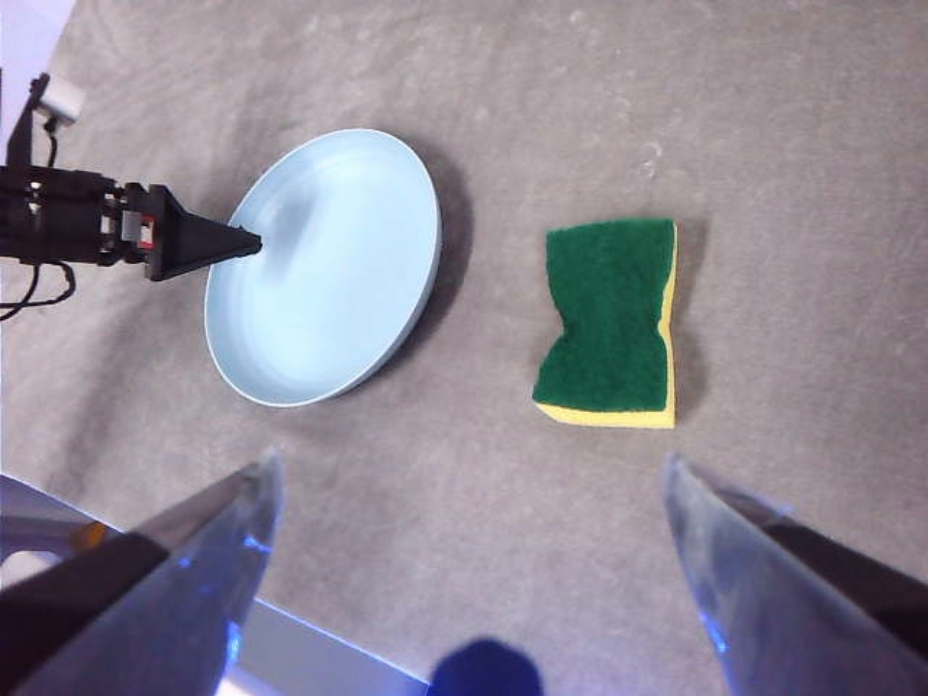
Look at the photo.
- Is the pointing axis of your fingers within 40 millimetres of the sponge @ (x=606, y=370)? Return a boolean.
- false
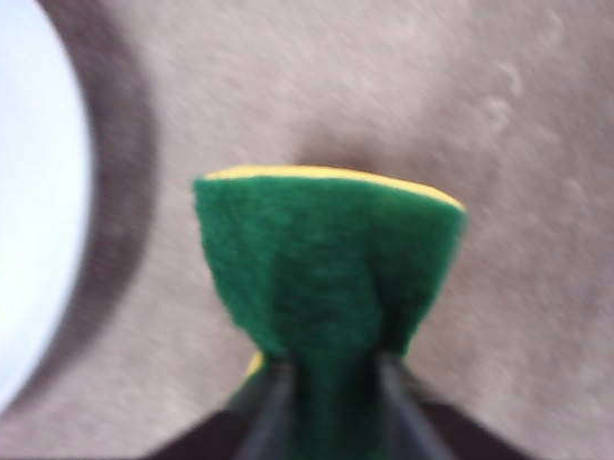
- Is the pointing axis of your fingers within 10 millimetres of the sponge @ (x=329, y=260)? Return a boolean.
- false
